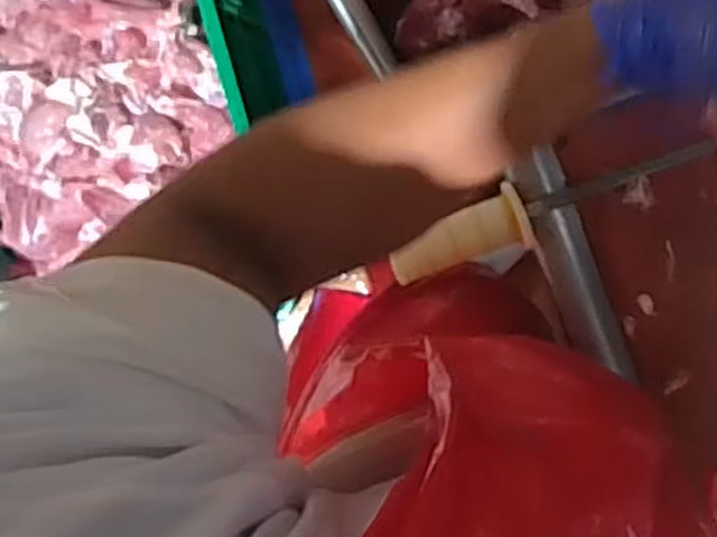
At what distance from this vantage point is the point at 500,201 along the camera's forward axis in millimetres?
554

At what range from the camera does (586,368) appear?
16.52 inches

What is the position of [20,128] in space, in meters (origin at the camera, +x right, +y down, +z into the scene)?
(-0.381, -0.172, 1.050)

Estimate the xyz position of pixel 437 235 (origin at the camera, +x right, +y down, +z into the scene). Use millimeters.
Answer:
(60, -24, 562)

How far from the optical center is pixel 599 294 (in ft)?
1.96

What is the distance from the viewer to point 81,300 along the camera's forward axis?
0.28 m

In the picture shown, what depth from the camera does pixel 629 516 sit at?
31.4 cm

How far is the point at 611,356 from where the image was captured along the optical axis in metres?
0.60

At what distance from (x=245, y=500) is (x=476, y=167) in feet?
0.60

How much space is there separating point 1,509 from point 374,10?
2.385 ft

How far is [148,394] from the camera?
24.9cm

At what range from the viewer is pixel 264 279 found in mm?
367

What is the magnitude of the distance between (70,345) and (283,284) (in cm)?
11.9

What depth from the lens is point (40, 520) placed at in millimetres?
199

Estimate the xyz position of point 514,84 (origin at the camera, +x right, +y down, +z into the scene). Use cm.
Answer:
(6.9, -8.0, 33.1)
